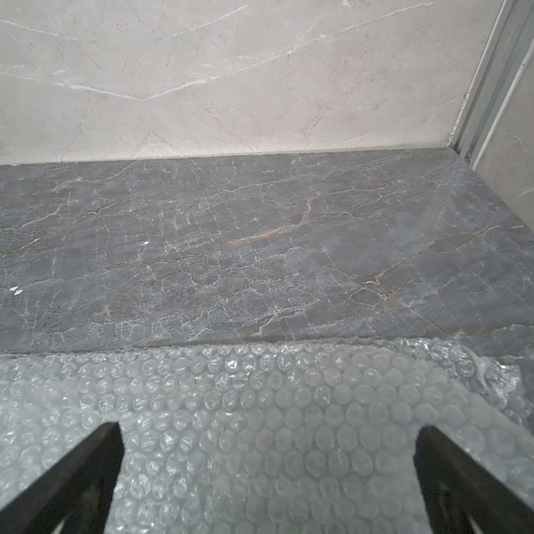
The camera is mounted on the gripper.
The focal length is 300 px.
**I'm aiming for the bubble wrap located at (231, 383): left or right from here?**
Looks like left.

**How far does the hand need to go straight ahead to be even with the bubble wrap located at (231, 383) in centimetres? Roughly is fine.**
Roughly 8 cm.

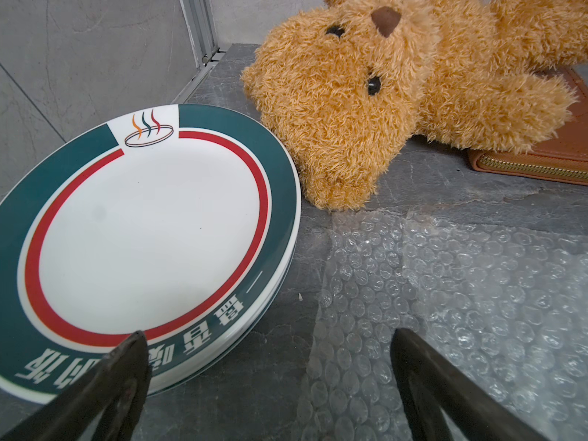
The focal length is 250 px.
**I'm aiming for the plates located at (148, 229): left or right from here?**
Looks like left.

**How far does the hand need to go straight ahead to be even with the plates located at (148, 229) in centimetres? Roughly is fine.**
Roughly 9 cm.

